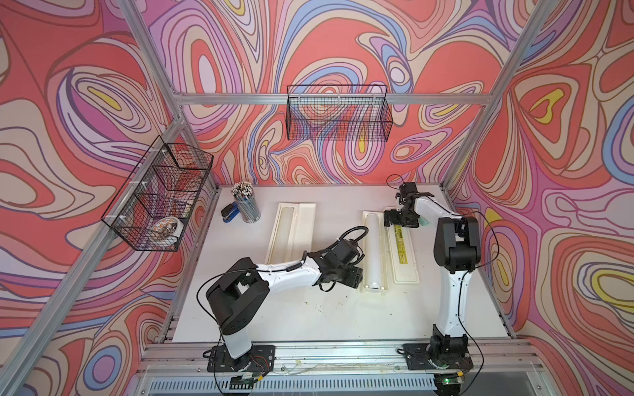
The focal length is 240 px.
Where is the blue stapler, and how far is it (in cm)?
(229, 212), 107.1 cm
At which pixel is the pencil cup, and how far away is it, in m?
(242, 191), 0.950 m
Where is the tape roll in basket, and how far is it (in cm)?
(171, 225), 74.4 cm
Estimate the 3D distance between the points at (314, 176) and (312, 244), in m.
0.432
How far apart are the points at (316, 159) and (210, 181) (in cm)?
53.9
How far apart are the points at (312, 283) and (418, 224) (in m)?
0.580
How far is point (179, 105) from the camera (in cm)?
90.7
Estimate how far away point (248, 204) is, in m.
0.993
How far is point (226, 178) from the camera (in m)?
1.232
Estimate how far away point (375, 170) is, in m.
1.206
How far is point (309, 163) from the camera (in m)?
1.172
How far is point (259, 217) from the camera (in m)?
1.097
